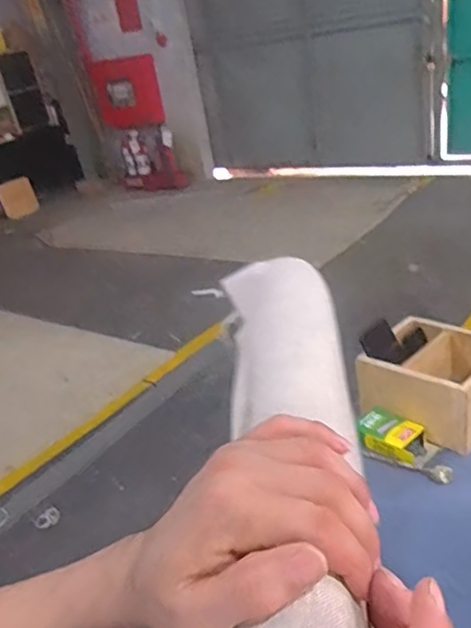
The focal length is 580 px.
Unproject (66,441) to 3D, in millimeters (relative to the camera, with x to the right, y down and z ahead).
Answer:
(-764, 584, 2628)

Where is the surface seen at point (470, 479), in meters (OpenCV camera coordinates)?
(0.372, 0.263, 0.887)

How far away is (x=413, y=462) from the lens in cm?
95.6

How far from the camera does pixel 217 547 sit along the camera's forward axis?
0.25 m

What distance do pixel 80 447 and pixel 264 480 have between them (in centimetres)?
235.5

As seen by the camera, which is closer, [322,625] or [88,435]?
[322,625]

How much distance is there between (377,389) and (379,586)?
854 mm

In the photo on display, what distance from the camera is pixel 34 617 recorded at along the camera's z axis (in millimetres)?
308

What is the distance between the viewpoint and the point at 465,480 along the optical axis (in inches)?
34.90

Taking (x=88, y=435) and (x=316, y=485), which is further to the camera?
(x=88, y=435)

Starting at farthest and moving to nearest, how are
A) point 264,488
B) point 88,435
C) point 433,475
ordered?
point 88,435, point 433,475, point 264,488

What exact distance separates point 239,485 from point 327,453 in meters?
0.06

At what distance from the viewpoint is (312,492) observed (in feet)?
0.89

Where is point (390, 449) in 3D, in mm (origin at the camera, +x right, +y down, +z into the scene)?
(265, 235, 972)

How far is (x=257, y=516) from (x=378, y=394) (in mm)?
877

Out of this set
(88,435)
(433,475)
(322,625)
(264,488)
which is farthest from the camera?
(88,435)

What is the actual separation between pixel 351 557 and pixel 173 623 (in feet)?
0.28

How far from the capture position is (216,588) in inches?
9.61

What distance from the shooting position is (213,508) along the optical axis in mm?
259

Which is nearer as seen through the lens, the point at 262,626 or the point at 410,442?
the point at 262,626

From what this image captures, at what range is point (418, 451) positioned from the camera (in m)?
0.96

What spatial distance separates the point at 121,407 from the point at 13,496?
1.936 feet

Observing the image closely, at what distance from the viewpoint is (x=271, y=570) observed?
240 millimetres
